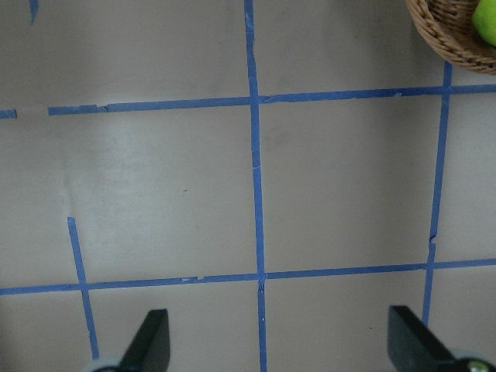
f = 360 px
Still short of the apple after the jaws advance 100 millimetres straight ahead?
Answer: Yes
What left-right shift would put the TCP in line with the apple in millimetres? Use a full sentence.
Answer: The left/right displacement of the apple relative to the tool tip is 225 millimetres to the right.
